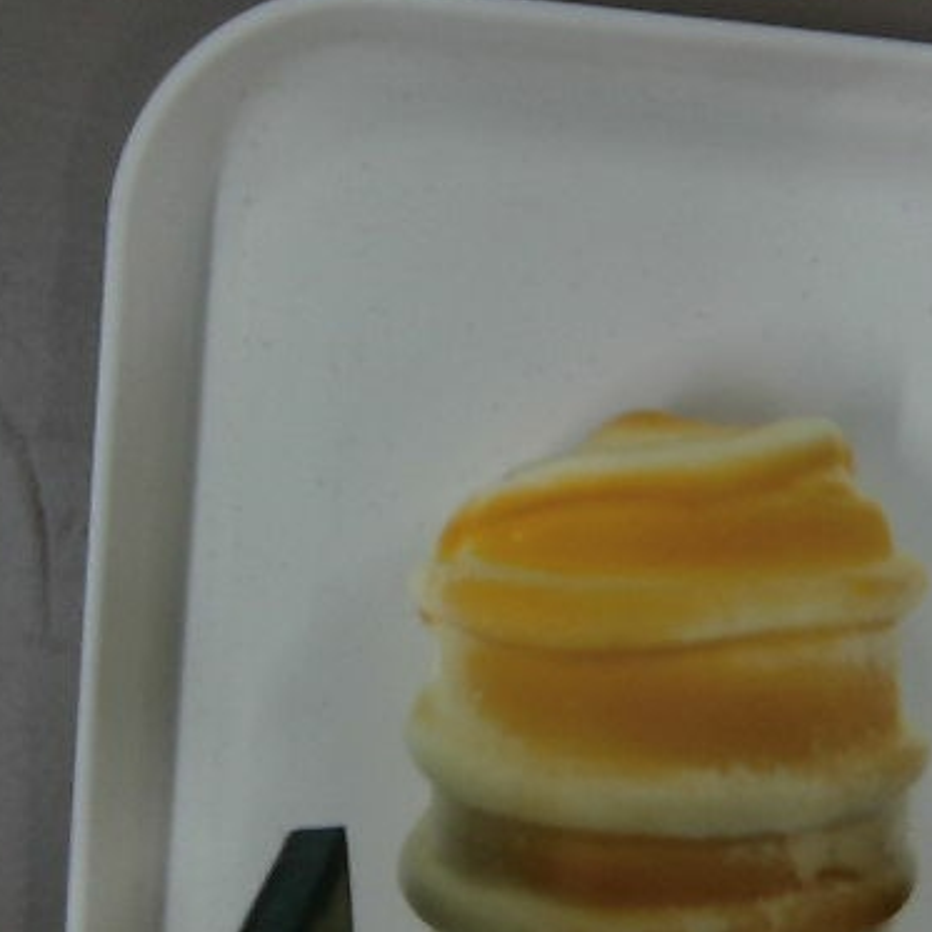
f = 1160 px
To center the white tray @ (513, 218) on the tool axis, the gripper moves 2.0 cm left and 9.0 cm up.
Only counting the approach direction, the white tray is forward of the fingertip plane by 1.2 cm.
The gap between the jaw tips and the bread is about 3.9 cm.
